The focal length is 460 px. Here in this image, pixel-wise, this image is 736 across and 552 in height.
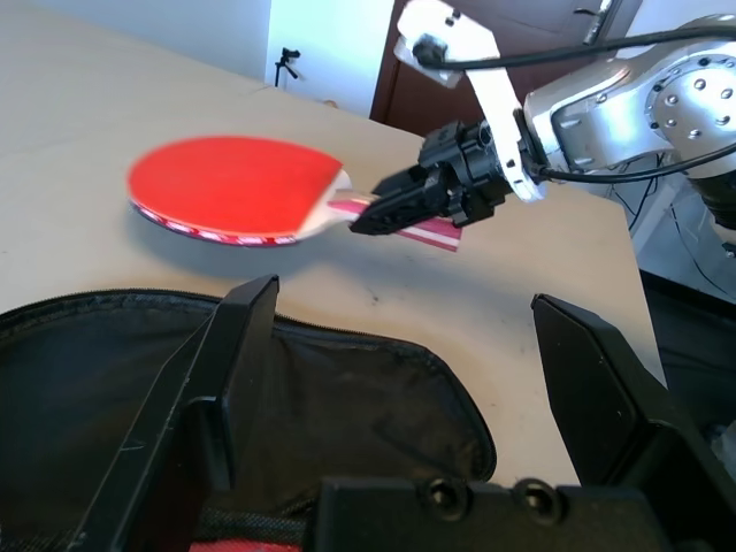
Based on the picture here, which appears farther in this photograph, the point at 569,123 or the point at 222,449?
the point at 569,123

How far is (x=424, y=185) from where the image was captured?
0.308 m

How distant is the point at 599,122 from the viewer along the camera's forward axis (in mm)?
250

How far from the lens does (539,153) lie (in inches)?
10.85

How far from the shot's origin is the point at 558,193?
627 millimetres

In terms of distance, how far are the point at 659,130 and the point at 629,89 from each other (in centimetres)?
2.9

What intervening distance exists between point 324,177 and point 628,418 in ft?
1.086

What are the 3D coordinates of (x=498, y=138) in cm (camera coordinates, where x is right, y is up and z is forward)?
(7.9, 8.4, 27.6)

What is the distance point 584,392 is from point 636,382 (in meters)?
0.014

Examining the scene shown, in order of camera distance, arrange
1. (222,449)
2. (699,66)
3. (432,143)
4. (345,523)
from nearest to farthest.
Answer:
(345,523) → (222,449) → (699,66) → (432,143)

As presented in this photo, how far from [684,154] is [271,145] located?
317mm

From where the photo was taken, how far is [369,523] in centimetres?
5.5

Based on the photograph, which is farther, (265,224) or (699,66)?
(265,224)

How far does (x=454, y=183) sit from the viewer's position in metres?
0.305

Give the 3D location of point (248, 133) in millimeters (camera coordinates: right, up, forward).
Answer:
(-150, 180, 571)

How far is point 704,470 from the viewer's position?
71 mm

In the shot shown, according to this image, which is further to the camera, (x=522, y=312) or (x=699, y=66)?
(x=522, y=312)

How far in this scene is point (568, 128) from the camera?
0.259m

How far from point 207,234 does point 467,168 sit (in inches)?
7.01

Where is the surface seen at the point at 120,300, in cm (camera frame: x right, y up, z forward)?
(-15.4, -1.4, 28.2)

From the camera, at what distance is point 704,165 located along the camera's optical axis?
240mm

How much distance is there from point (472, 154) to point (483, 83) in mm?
44

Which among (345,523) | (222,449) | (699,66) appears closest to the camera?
(345,523)
